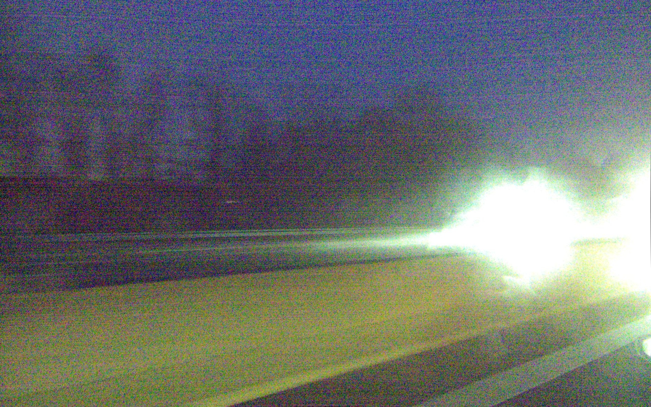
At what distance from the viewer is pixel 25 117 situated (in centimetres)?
3008

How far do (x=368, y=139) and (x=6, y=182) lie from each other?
121 feet

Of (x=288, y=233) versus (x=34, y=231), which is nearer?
(x=34, y=231)

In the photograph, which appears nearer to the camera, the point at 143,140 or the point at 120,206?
the point at 120,206

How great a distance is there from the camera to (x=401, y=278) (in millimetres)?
3750

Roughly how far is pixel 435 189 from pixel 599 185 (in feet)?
72.8

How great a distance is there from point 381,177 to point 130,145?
28576 millimetres

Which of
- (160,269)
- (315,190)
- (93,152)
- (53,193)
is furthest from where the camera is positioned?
(315,190)

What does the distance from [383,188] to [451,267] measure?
40.2 metres

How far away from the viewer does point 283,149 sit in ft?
162

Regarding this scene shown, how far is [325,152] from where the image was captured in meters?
47.1

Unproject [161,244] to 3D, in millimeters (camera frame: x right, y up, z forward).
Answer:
(-13034, -2932, 26216)

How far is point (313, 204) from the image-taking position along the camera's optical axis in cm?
4012

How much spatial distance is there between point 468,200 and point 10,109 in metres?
62.4

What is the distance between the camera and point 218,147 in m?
37.7

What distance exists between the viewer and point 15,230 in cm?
2186

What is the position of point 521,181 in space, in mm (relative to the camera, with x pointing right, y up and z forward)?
(31254, 3752, 53914)

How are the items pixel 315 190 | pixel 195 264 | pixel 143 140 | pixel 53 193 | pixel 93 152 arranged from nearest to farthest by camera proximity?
pixel 195 264, pixel 53 193, pixel 93 152, pixel 143 140, pixel 315 190

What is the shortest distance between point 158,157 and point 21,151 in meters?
11.1

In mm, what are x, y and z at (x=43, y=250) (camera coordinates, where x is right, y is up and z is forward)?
(-19214, -2890, 22537)

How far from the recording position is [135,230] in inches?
999

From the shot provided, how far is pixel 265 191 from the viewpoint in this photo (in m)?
35.6

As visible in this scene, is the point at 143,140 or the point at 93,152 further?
the point at 143,140
